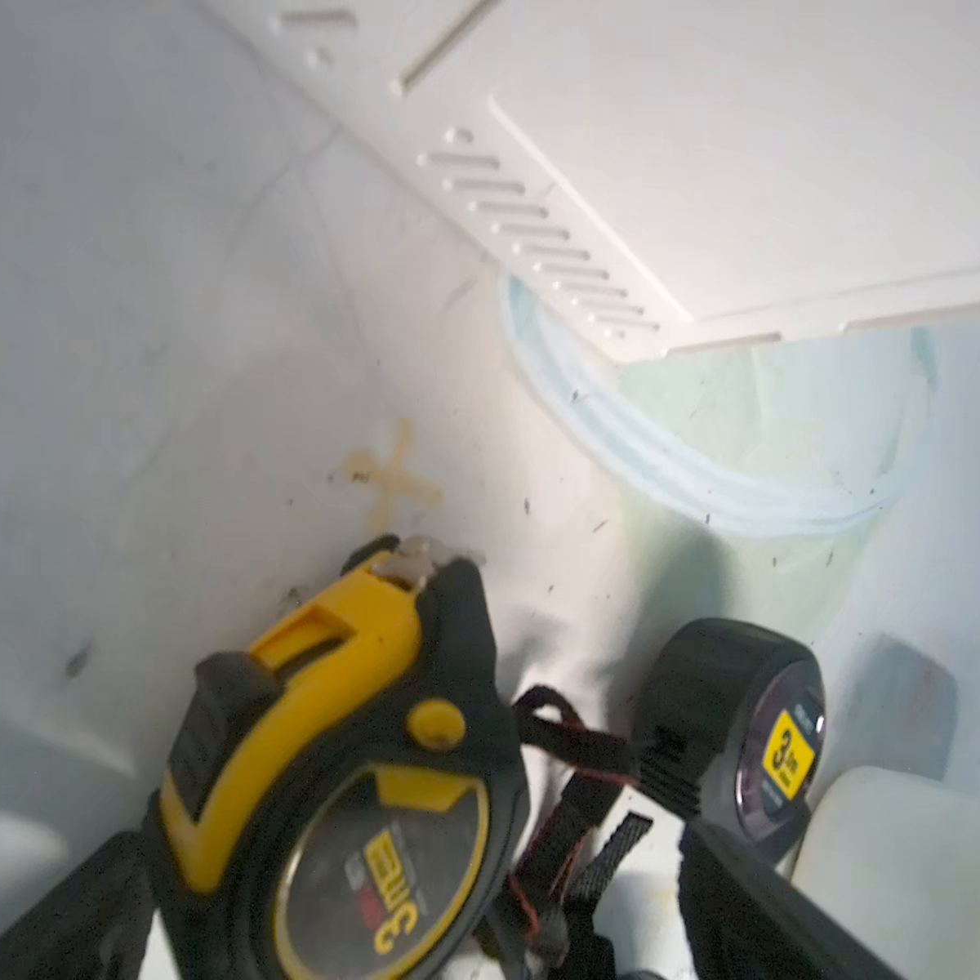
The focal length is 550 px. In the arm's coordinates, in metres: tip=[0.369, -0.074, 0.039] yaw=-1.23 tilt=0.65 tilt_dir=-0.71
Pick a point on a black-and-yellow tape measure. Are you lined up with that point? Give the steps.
Black-and-yellow tape measure: pixel (371, 763)
Where the gripper would land if lowered straight down: (415, 835)
Gap right in the picture ≈ -0.014 m
Gap up in the picture ≈ 0.023 m
Picture right, in the arm's axes = (cos(yaw), sin(yaw)) = (cos(-1.23), sin(-1.23)) = (0.334, -0.942)
Picture up, in the arm's axes = (-sin(yaw), cos(yaw)) = (0.942, 0.334)
Move = gap right * picture right + gap up * picture up = -0.014 * (0.334, -0.942) + 0.023 * (0.942, 0.334) = (0.017, 0.021) m
Goal = tip + move = (0.369, -0.074) + (0.017, 0.021) = (0.386, -0.053) m
Distance to move = sqrt(0.017^2 + 0.021^2) = 0.027 m
Lined up (within 0.02 m)? 0.027 >= 0.02, so no
